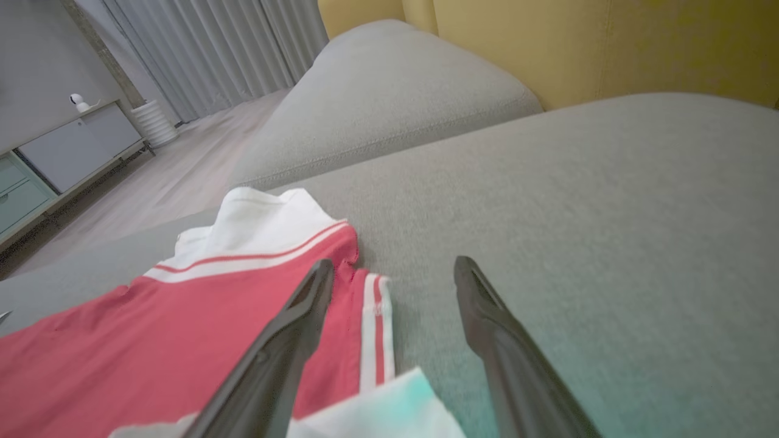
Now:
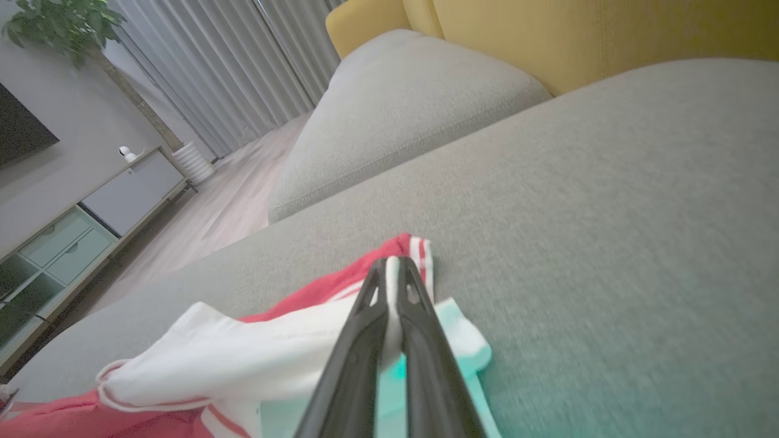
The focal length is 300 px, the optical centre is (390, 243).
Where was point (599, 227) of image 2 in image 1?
[611, 255]
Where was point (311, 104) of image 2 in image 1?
[292, 81]
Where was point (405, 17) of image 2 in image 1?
[401, 8]
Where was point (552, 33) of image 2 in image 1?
[554, 45]
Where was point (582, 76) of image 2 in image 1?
[578, 94]
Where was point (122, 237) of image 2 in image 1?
[61, 194]
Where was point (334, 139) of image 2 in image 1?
[314, 118]
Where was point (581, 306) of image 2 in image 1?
[594, 347]
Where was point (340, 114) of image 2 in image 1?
[323, 93]
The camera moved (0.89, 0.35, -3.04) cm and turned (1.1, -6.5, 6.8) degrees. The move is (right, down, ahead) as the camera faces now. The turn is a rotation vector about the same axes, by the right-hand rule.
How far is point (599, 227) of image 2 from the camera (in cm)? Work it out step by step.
Match in image 1: (611, 255)
Lens distortion: small
With the camera's turn undone = (611, 255) rotated by (-1.1, 6.5, -6.8) degrees = (669, 231)
Shift in x = 669 − 599 = 70 px
Pixels from centre = 669 − 390 = 279 px
Depth = (focal length × move right − pixels from centre × move ahead) / shift = (300 × 0.89 − 279 × (-3.04)) / 70 = (267 − (-848.16)) / 70 = 1115.16 / 70 = 15.9 cm
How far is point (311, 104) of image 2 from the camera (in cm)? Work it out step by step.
Match in image 1: (292, 81)
Lens distortion: small
With the camera's turn undone = (292, 81) rotated by (-1.1, 6.5, -6.8) degrees = (312, 104)
Shift in x = 312 − 311 = 1 px, too small to triangulate
Depth by eye ≈ 336.5 cm
